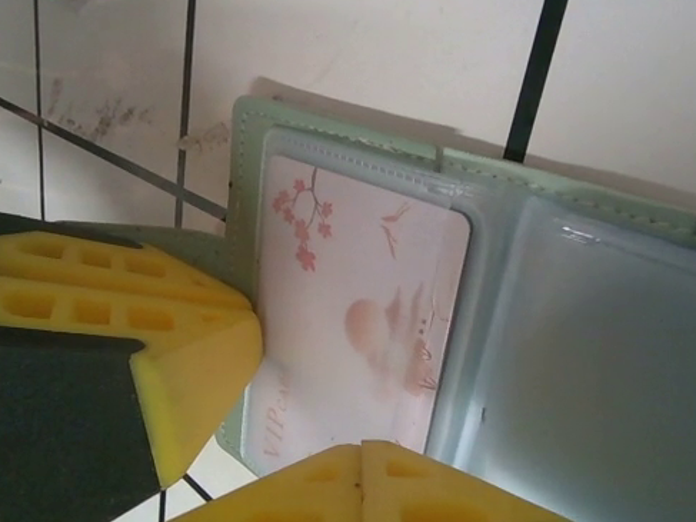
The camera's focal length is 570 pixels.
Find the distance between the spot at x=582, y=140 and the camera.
Around 9.1cm.
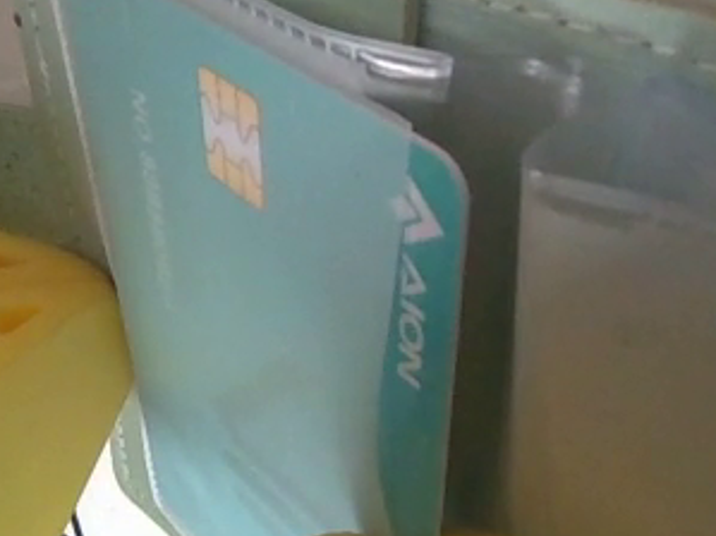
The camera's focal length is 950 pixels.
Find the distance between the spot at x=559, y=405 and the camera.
Around 7.5cm.
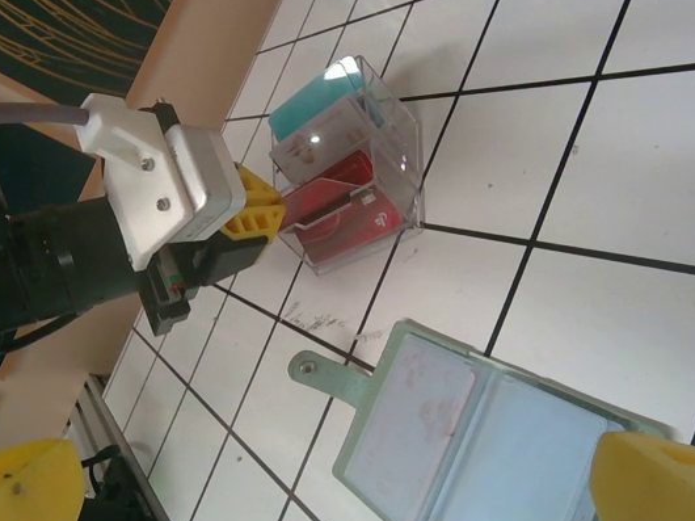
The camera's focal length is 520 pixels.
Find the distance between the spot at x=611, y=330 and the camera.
Around 23.6cm.
